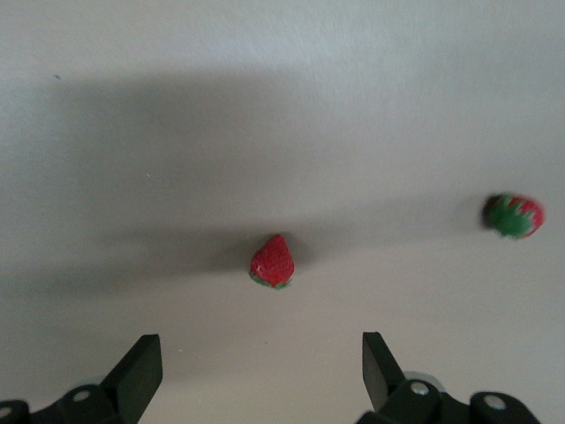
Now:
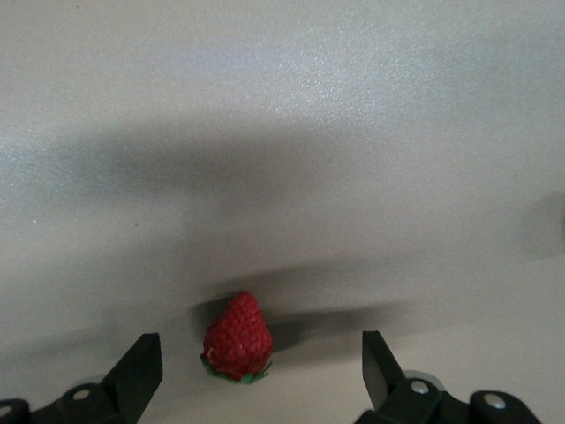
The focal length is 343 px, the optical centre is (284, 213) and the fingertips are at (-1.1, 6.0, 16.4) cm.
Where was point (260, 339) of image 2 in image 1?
[288, 264]
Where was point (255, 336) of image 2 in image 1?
[285, 262]
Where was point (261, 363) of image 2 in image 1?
[287, 278]
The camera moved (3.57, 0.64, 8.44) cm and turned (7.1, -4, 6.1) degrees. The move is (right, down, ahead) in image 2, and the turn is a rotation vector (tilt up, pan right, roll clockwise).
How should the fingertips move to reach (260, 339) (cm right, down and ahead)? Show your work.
Same point in image 1: (288, 264)
Lens distortion: small
Corrected for the turn = (288, 264) rotated by (-7.1, 4, -6.1) degrees = (320, 307)
Disparity in x = 320 − 260 = 60 px
Pixels from centre = 320 − 284 = 36 px
Depth = (focal length × move right − pixels from centre × move ahead) ÷ disparity = (343 × 3.57 − 36 × 8.44) ÷ 60 = (1224.51 − 303.84) ÷ 60 = 920.67 ÷ 60 = 15.3 cm
Right of the camera = (x − centre x) × depth ÷ focal length = (260 − 284) × 15.3 ÷ 343 = -1.1 cm
Down from the camera = (y − centre y) × depth ÷ focal length = (339 − 213) × 15.3 ÷ 343 = 5.6 cm
Offset = (right, down, depth) − fingertips = (-1.1, 5.6, 15.3) − (-1.1, 6.0, 16.4) = (0.0, -0.4, -1.1) cm
Between the fingers? yes
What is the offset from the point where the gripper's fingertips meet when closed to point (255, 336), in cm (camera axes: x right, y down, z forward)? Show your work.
Same point in image 1: (285, 262)
Lens distortion: small
Corrected for the turn = (285, 262) rotated by (-7.1, 4, -6.1) degrees = (317, 305)
Disparity in x = 317 − 255 = 62 px
Pixels from centre = 317 − 284 = 33 px
Depth = (focal length × move right − pixels from centre × move ahead) ÷ disparity = (343 × 3.57 − 33 × 8.44) ÷ 62 = (1224.51 − 278.52) ÷ 62 = 945.99 ÷ 62 = 15.3 cm
Right of the camera = (x − centre x) × depth ÷ focal length = (255 − 284) × 15.3 ÷ 343 = -1.3 cm
Down from the camera = (y − centre y) × depth ÷ focal length = (336 − 213) × 15.3 ÷ 343 = 5.5 cm
Offset = (right, down, depth) − fingertips = (-1.3, 5.5, 15.3) − (-1.1, 6.0, 16.4) = (-0.2, -0.5, -1.1) cm
Between the fingers? yes
